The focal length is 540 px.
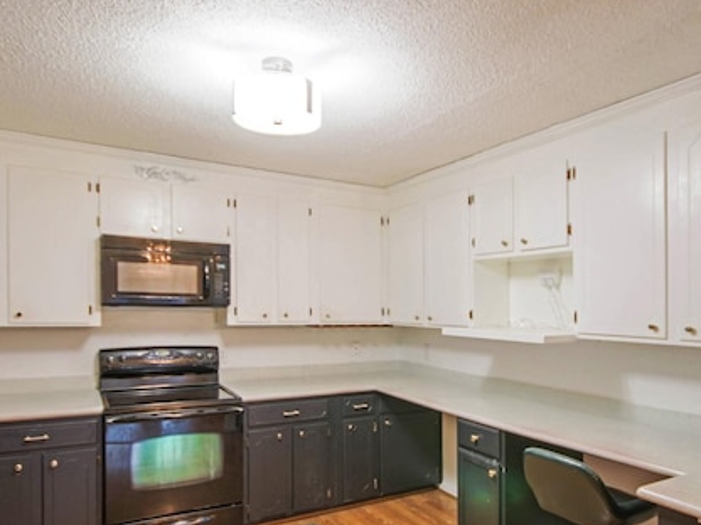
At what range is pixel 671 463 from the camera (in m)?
1.90

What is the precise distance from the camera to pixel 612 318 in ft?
8.01

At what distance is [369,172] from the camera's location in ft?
13.0

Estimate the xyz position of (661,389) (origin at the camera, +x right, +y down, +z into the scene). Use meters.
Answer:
(1.53, 0.63, 2.50)

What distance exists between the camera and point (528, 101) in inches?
99.4

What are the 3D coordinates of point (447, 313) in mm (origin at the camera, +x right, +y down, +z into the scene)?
(669, 355, 3617)

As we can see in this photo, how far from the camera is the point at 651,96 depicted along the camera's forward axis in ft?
7.61

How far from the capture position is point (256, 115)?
81.8 inches

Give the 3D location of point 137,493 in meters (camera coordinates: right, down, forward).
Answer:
(-1.18, 1.30, 3.04)

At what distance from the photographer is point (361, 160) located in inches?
143

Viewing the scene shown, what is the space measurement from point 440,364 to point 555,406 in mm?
1265

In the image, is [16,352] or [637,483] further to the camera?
[16,352]

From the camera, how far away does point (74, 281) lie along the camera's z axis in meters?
3.34

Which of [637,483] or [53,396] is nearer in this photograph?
[637,483]

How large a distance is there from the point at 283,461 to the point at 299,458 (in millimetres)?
105

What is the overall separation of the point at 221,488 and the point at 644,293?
2.59 meters

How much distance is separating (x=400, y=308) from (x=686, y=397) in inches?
84.3

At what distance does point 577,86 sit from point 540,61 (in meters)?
0.33

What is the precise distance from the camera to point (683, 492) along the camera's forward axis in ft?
5.31

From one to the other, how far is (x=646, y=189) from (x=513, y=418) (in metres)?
1.30

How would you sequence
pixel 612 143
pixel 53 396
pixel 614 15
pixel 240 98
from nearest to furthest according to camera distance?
pixel 614 15, pixel 240 98, pixel 612 143, pixel 53 396

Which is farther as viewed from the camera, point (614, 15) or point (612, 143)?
point (612, 143)

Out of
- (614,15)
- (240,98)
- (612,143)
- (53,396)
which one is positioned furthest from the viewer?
(53,396)
